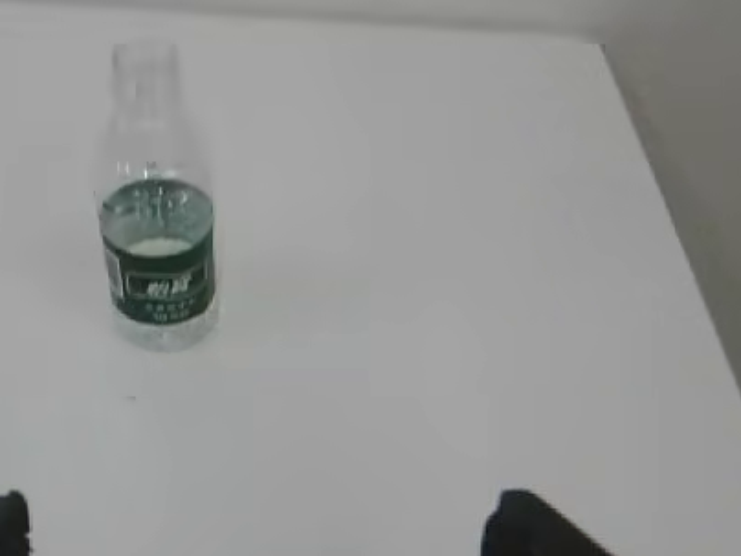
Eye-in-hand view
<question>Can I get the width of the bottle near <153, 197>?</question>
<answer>5.4 cm</answer>
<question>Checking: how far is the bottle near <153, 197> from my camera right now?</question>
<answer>43.0 cm</answer>
